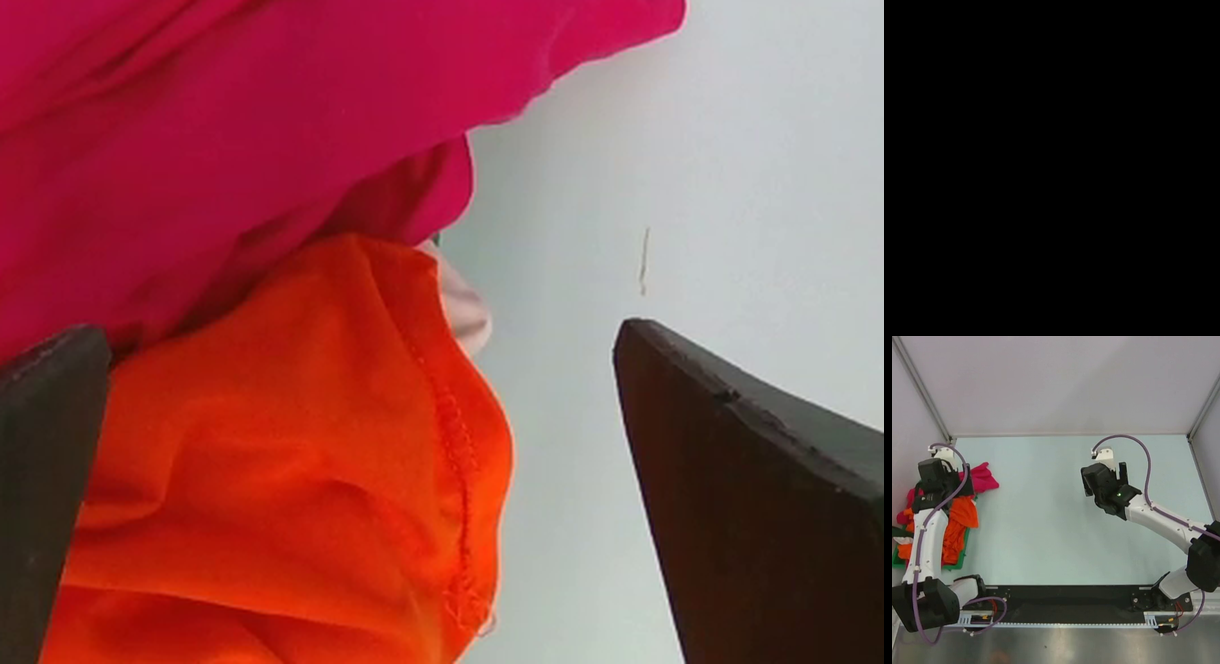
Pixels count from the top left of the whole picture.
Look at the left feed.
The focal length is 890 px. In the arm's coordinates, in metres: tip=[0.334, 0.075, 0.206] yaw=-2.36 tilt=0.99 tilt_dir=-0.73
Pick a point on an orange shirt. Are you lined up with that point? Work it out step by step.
Orange shirt: pixel (272, 547)
Spot straight below the gripper: (388, 336)
Offset right in the image ~ -0.027 m
Offset up in the image ~ -0.050 m
Image right, in the arm's axes = (cos(yaw), sin(yaw)) = (cos(-2.36), sin(-2.36)) = (-0.710, -0.704)
Image up, in the arm's axes = (-sin(yaw), cos(yaw)) = (0.704, -0.710)
Move = offset right * image right + offset up * image up = -0.027 * (-0.710, -0.704) + (-0.050) * (0.704, -0.710) = (-0.016, 0.055) m
Goal = tip + move = (0.334, 0.075) + (-0.016, 0.055) = (0.318, 0.130) m
Distance to move = sqrt((-0.016)**2 + 0.055**2) = 0.057 m
Lined up (within 0.02 m)? 0.057 >= 0.02, so no
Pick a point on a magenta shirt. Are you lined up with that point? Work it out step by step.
Magenta shirt: pixel (159, 71)
Spot straight below the gripper: (388, 336)
Offset right in the image ~ -0.063 m
Offset up in the image ~ 0.073 m
Image right, in the arm's axes = (cos(yaw), sin(yaw)) = (cos(-2.36), sin(-2.36)) = (-0.710, -0.704)
Image up, in the arm's axes = (-sin(yaw), cos(yaw)) = (0.704, -0.710)
Move = offset right * image right + offset up * image up = -0.063 * (-0.710, -0.704) + 0.073 * (0.704, -0.710) = (0.096, -0.007) m
Goal = tip + move = (0.334, 0.075) + (0.096, -0.007) = (0.430, 0.068) m
Distance to move = sqrt(0.096**2 + (-0.007)**2) = 0.096 m
Lined up (within 0.02 m)? 0.096 >= 0.02, so no
